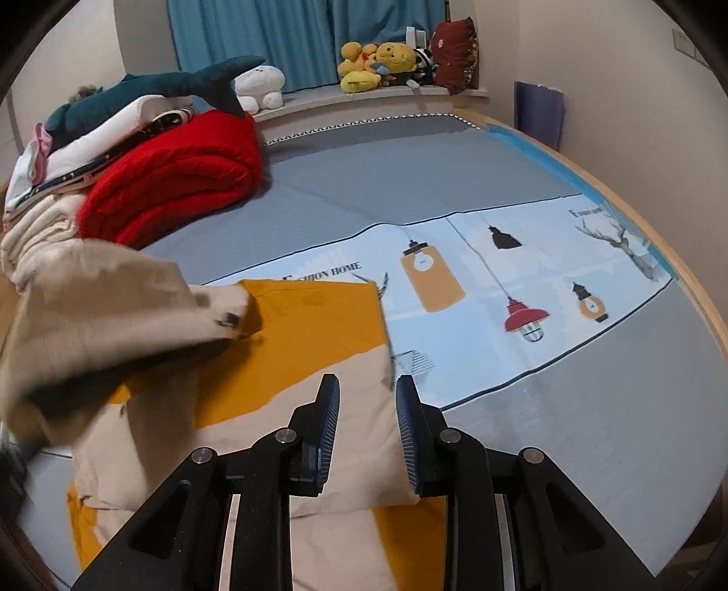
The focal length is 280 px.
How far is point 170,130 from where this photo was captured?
0.483 m

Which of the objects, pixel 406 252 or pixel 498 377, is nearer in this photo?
pixel 498 377

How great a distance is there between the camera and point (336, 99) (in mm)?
868

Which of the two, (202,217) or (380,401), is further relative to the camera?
(202,217)

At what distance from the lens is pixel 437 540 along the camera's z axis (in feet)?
0.602

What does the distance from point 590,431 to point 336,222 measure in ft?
1.710

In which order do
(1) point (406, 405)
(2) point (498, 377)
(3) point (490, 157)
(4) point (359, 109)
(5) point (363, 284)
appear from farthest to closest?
(4) point (359, 109) > (3) point (490, 157) > (5) point (363, 284) > (2) point (498, 377) > (1) point (406, 405)

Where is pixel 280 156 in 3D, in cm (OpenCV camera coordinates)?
(-28.4, -51.3, 82.2)

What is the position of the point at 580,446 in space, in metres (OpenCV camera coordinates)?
(0.238, 0.151, 0.214)

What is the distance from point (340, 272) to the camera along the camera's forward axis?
16.79 inches

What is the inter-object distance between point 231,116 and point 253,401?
79.2 cm

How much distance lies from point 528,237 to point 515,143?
50.8 cm

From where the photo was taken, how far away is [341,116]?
0.930m

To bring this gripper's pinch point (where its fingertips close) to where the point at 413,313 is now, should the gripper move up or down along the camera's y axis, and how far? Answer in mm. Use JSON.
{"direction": "up", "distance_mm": 30}

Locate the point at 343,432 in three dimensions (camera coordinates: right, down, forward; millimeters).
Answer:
(-20, 118, 252)

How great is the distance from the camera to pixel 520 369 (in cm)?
28.9

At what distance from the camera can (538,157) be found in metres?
0.619

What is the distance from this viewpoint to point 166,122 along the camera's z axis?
1.578ft

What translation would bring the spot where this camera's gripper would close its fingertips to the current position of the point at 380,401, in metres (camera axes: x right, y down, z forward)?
(0.014, 0.052, 0.132)

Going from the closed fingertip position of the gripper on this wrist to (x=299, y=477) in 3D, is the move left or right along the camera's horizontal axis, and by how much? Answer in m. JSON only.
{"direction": "left", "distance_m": 0.019}

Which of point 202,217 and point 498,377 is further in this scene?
point 202,217

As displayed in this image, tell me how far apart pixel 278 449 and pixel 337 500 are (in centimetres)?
20.6

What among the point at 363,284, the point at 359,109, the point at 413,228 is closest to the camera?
the point at 363,284

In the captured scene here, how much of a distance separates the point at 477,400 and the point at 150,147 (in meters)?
0.800

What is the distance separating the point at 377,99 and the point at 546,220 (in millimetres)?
853

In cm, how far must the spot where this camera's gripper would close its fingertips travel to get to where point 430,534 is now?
18.6

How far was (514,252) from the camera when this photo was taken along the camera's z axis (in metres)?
0.409
